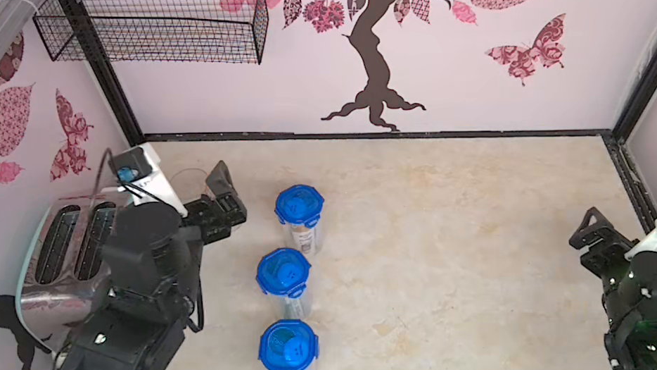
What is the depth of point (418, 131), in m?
1.269
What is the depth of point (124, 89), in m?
1.168
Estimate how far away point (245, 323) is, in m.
0.939
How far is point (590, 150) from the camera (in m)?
1.216
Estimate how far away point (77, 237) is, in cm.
83.4
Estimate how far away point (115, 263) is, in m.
0.454
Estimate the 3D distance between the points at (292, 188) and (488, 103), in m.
0.555
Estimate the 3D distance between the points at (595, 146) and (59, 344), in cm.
123.0
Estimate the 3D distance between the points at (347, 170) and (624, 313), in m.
0.667
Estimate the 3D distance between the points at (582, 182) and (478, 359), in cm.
49.7
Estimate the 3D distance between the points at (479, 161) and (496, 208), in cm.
14.0
